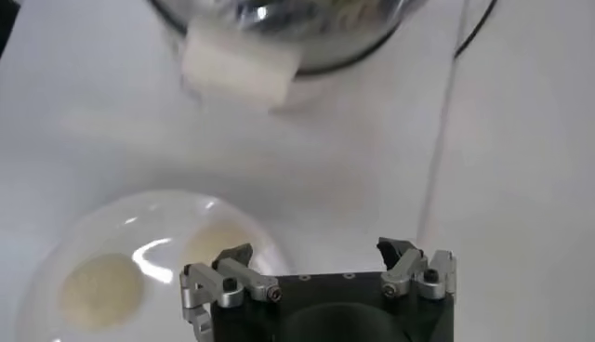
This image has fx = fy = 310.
<question>Is point (570,322) more in the foreground than point (180,230)? Answer yes or no.</question>
<answer>no</answer>
<question>I want to know how far point (412,118) is from the camera. In inches, please.</question>
<answer>19.7</answer>
<question>Taking 7 inches as the threshold, is point (223,214) beyond it from the camera? Answer yes or no.</question>
<answer>yes</answer>
